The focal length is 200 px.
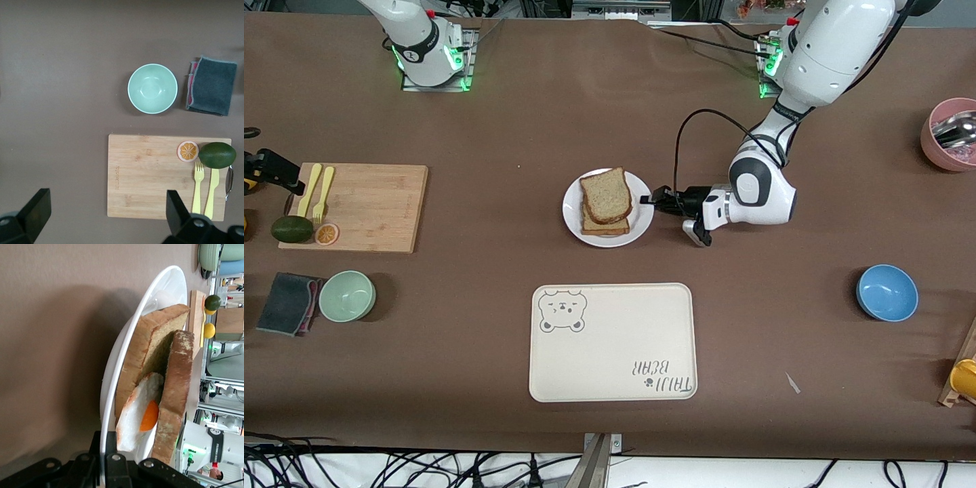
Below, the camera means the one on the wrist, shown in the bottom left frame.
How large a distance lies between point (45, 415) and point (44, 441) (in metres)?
0.02

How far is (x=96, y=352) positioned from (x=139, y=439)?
10.1 cm

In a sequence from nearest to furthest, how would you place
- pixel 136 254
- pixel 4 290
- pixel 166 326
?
pixel 4 290 → pixel 166 326 → pixel 136 254

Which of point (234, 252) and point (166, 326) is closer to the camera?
point (166, 326)

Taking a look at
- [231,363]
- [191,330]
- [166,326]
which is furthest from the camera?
[231,363]

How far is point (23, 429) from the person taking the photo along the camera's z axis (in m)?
0.11

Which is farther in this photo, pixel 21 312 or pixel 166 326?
pixel 166 326

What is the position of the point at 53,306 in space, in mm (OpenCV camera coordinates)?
(-44, -39, 126)

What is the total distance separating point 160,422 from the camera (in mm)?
175

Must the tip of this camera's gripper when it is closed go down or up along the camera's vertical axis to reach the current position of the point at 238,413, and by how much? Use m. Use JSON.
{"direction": "down", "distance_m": 0.260}

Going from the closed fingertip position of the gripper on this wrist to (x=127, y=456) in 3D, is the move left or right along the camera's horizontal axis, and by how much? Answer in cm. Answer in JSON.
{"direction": "right", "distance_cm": 1.9}

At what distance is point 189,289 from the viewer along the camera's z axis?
57.1 cm

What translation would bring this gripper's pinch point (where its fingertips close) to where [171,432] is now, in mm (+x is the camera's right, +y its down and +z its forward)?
(58, -5, 11)

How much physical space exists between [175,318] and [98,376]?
87 millimetres

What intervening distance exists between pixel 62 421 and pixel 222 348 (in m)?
2.65

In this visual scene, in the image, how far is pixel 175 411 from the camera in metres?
0.17

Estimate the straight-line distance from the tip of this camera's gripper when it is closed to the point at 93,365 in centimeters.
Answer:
6.6

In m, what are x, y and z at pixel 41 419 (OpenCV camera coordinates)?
(-0.052, 0.035, 0.127)

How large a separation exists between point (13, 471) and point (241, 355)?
2.74 metres

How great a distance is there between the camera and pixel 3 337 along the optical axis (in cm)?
9.8

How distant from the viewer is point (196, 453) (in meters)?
0.73

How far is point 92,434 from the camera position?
0.606 feet

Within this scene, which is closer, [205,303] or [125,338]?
[125,338]

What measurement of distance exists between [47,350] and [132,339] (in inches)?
2.30

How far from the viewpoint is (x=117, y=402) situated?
154mm

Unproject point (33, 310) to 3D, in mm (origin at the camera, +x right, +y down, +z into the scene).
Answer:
(-51, -32, 112)

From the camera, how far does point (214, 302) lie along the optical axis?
2.682 ft
